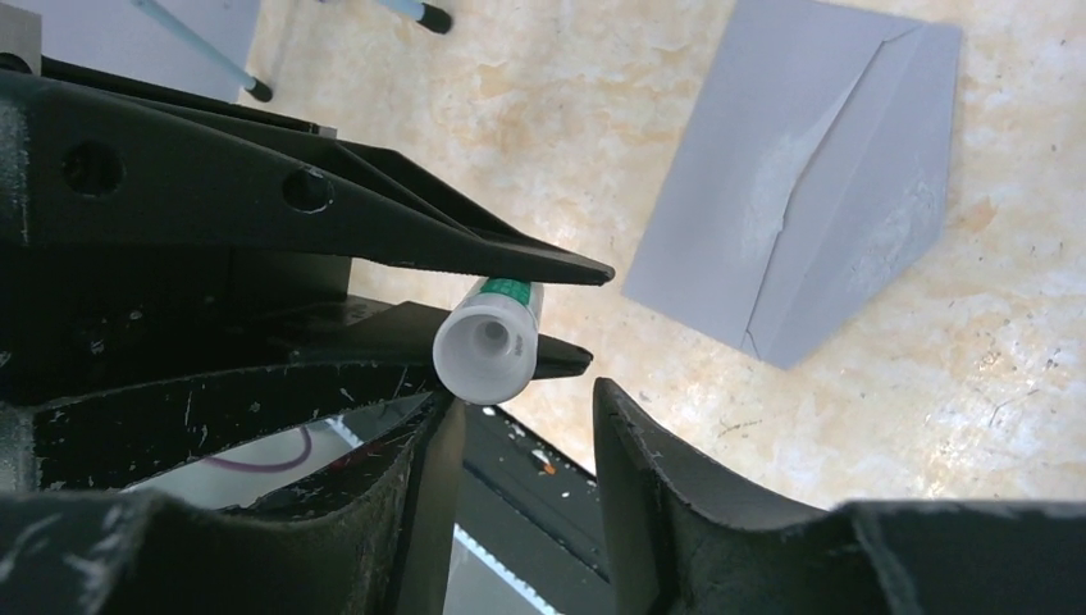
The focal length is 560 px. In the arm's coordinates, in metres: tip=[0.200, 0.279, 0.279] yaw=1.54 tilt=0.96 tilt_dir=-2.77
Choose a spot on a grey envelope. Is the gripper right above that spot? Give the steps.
Grey envelope: at (797, 214)
Spot straight below the gripper: (720, 336)
Gap right in the picture ≈ 0.048 m
Gap up in the picture ≈ 0.081 m
Picture right, in the arm's axes = (cos(yaw), sin(yaw)) = (cos(1.54), sin(1.54)) = (0.031, 1.000)
Picture up, in the arm's axes = (-sin(yaw), cos(yaw)) = (-1.000, 0.031)
Move = gap right × picture right + gap up × picture up = 0.048 × (0.031, 1.000) + 0.081 × (-1.000, 0.031) = (-0.080, 0.051) m
Goal = tip + move = (0.200, 0.279) + (-0.080, 0.051) = (0.120, 0.330) m
Length of the move = √((-0.080)² + 0.051²) = 0.095 m
Lined up (within 0.02 m)? 0.095 ≥ 0.02, so no
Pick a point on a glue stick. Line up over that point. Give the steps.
Glue stick: at (488, 333)
Spot straight below the gripper: (720, 336)
Gap right in the picture ≈ 0.012 m, ignoring height (the point only appears left of the landing spot because of the viewpoint)
Gap up in the picture ≈ 0.017 m
Picture right, in the arm's axes = (cos(yaw), sin(yaw)) = (cos(1.54), sin(1.54)) = (0.031, 1.000)
Picture up, in the arm's axes = (-sin(yaw), cos(yaw)) = (-1.000, 0.031)
Move = gap right × picture right + gap up × picture up = 0.012 × (0.031, 1.000) + 0.017 × (-1.000, 0.031) = (-0.017, 0.013) m
Goal = tip + move = (0.200, 0.279) + (-0.017, 0.013) = (0.183, 0.292) m
Length of the move = √((-0.017)² + 0.013²) = 0.021 m
Already lined up (within 0.02 m)? 0.021 ≥ 0.02, so no
